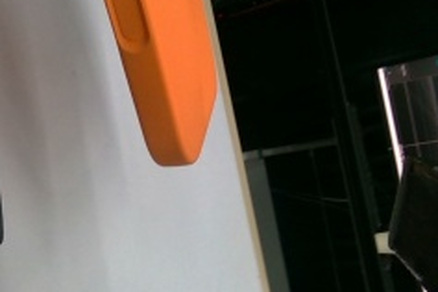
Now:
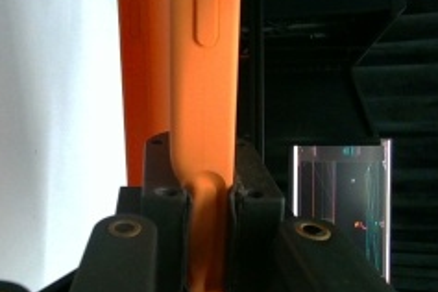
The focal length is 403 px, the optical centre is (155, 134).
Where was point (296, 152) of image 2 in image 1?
[382, 76]
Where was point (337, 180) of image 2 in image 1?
[437, 95]
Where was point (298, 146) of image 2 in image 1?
[384, 69]
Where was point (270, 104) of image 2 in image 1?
[343, 32]
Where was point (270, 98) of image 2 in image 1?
[342, 27]
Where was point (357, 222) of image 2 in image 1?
out of view
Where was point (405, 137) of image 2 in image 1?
out of view
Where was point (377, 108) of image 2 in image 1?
out of view
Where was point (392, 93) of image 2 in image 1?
out of view
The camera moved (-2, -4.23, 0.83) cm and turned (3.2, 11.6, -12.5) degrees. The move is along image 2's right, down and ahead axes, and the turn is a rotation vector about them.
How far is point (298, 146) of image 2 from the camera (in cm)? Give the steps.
In image 1: (384, 69)
Lens distortion: small
Corrected for the turn = (384, 69) rotated by (-3.2, -11.6, 12.5) degrees = (291, 134)
Shift in y = 134 - 146 = -12 px
Pixels from centre = 134 - 134 = 0 px
Depth = (focal length × move down - pixels from centre × move ahead) / shift = (403 × (-4.23) - 0 × 0.83) / (-12) = (-1704.69 - 0) / (-12) = -1704.69 / (-12) = 142.1 cm
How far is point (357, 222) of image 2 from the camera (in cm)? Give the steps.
In image 1: out of view, so can't triangulate
Depth ≈ 143.5 cm
